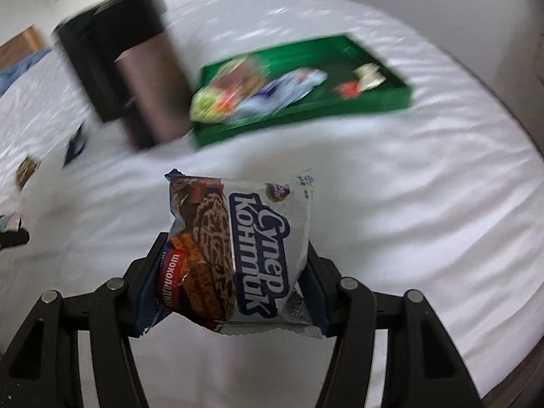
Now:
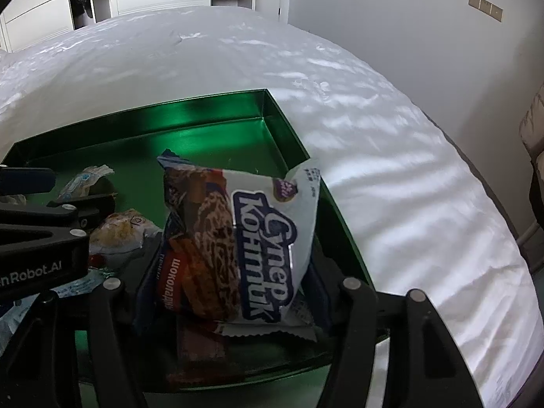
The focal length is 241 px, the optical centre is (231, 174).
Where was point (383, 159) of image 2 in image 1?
[405, 60]
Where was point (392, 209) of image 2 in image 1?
[410, 73]
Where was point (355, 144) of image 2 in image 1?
[391, 55]
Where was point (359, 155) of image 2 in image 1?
[393, 58]
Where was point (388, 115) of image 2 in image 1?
[410, 45]
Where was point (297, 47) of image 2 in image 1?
[351, 14]
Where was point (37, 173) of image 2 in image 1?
moved
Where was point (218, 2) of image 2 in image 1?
out of view
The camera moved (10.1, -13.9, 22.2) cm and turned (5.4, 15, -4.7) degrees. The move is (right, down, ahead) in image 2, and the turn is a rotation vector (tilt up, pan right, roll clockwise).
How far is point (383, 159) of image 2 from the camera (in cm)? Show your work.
In image 1: (405, 60)
Lens distortion: too large to triangulate
Depth ~ 18.7 cm
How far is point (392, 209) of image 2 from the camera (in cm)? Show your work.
In image 1: (410, 73)
Lens distortion: too large to triangulate
Depth ~ 14.6 cm
